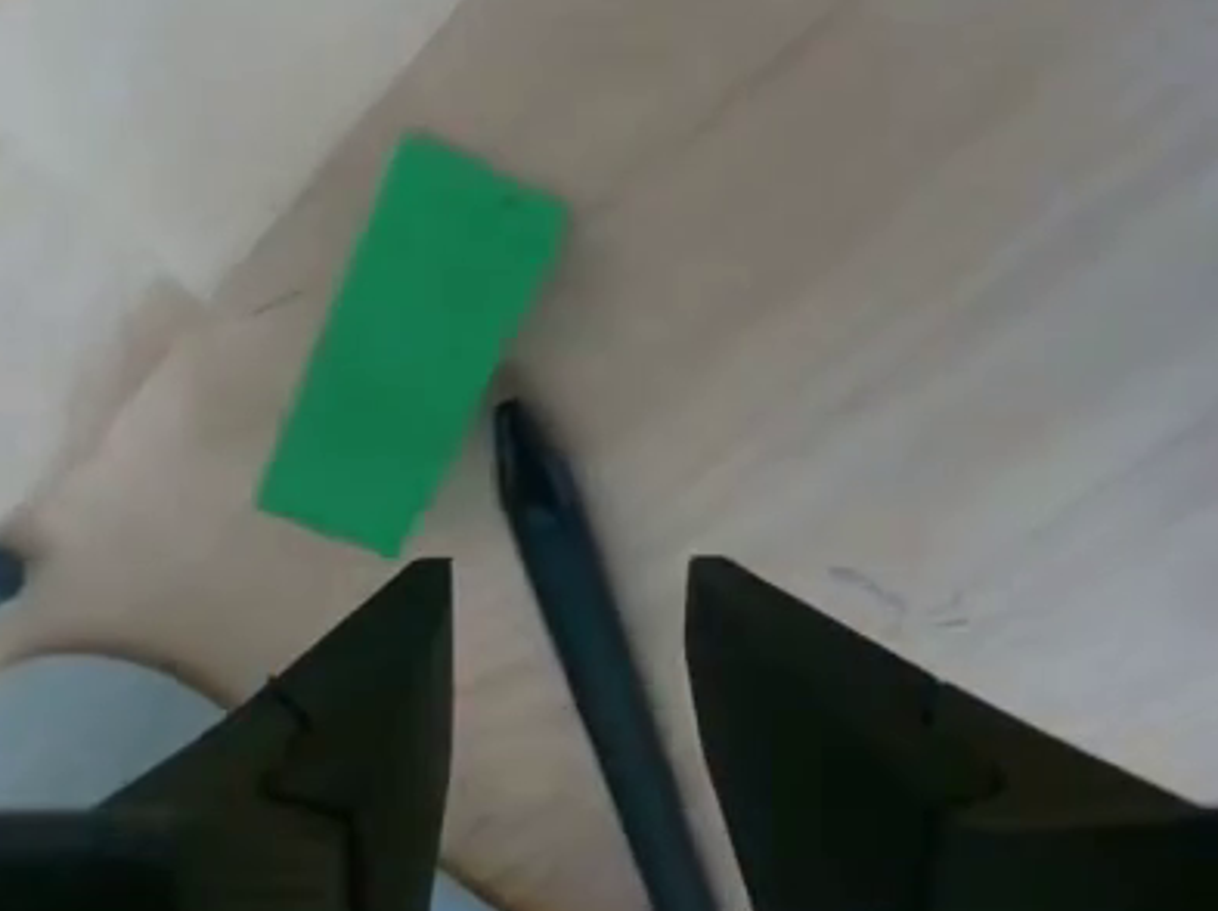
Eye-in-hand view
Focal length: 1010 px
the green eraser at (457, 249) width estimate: 19 millimeters.
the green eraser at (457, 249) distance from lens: 107 millimeters.
